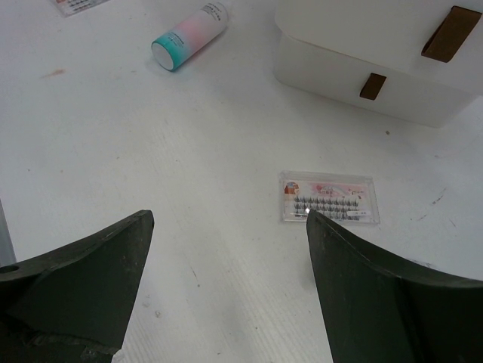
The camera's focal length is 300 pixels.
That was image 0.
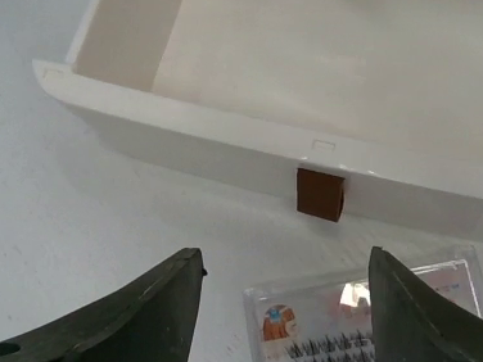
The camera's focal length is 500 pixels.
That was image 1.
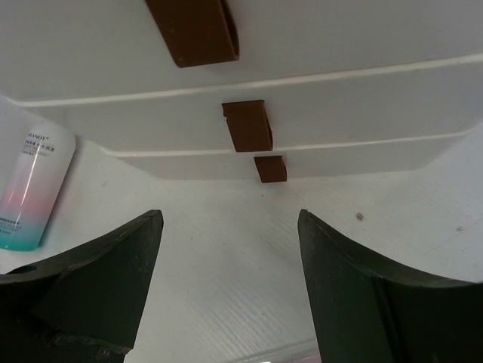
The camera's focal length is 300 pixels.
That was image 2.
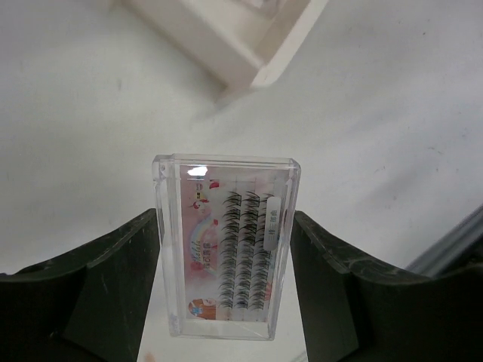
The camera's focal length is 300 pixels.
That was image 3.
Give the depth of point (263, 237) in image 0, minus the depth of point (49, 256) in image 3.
96 mm
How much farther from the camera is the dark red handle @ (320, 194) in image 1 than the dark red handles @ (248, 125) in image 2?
73 mm
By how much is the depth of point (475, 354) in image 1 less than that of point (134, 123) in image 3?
197 mm
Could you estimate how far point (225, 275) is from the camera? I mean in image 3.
about 147 mm
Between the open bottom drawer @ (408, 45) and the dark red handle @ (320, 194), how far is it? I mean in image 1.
about 119 mm
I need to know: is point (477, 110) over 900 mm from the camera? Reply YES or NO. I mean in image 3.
NO
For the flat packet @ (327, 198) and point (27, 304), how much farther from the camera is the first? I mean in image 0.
about 302 mm
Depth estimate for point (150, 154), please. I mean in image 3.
about 273 mm
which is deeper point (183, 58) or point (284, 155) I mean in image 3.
point (284, 155)
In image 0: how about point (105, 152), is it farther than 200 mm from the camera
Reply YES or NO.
YES
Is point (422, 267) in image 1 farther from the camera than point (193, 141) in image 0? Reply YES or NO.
NO
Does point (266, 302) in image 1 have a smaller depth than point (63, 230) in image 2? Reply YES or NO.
YES
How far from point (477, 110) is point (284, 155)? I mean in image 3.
about 389 mm
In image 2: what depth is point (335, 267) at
about 94 mm
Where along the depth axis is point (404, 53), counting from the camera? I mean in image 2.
about 101 mm
